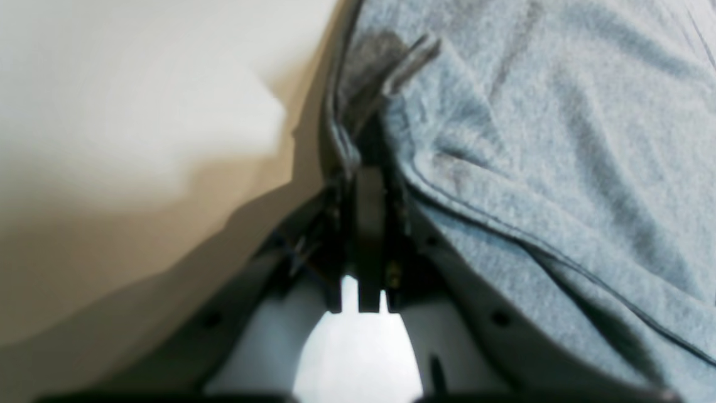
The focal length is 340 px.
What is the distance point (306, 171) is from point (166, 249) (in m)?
0.053

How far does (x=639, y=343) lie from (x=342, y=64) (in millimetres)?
206

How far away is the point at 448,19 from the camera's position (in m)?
0.161

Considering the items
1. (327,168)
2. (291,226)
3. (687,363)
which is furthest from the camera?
(687,363)

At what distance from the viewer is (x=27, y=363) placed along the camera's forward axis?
0.090 metres

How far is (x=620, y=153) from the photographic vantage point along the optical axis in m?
0.206

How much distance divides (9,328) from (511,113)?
0.205 metres

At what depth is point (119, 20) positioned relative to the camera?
4.21 inches

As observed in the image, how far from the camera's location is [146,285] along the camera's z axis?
0.102m

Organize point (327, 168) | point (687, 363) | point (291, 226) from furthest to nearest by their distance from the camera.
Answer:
point (687, 363) > point (327, 168) > point (291, 226)

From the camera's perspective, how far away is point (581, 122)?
19.5cm

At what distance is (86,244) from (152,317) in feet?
0.092

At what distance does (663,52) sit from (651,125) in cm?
5.9

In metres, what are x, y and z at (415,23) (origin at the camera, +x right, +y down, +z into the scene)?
(0.025, -0.078, 0.150)

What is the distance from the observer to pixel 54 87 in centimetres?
9.8

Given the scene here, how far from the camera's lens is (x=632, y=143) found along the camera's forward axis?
214 millimetres

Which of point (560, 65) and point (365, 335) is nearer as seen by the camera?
point (365, 335)

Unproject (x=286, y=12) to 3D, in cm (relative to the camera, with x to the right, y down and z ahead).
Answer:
(-2.7, -7.2, 13.1)

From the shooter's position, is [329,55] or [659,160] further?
[659,160]

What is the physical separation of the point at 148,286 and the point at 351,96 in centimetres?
9.3

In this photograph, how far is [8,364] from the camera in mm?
88

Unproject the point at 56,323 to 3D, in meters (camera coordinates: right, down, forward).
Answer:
(-0.083, 0.034, 0.093)

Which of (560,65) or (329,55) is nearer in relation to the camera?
(329,55)
